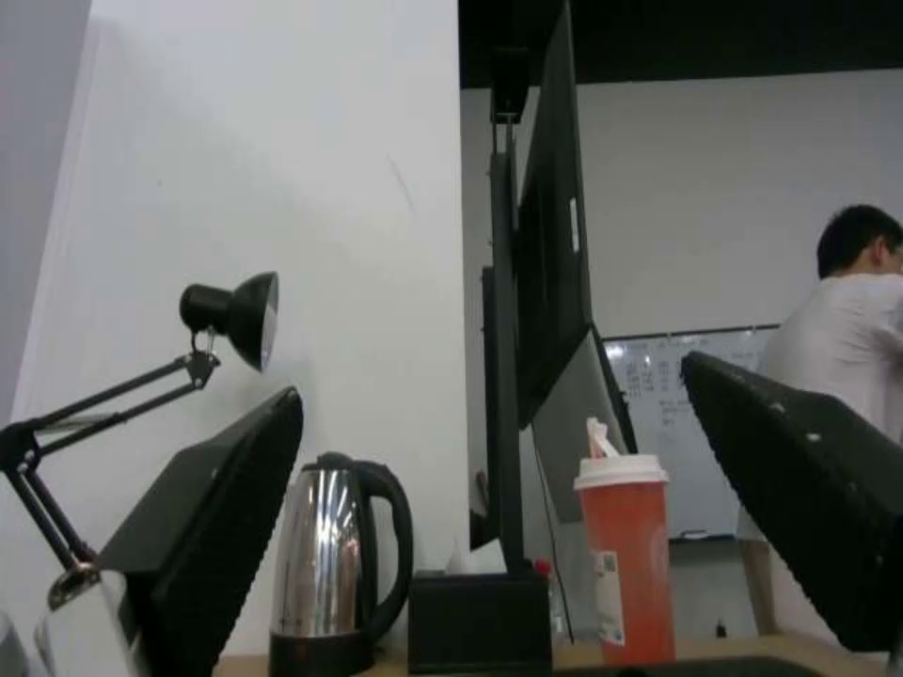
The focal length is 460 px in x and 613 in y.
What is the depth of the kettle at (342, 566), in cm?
66.7
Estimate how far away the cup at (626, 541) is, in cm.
40.2
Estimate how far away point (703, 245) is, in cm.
293.0
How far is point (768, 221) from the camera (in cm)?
296.9
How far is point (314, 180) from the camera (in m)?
0.930
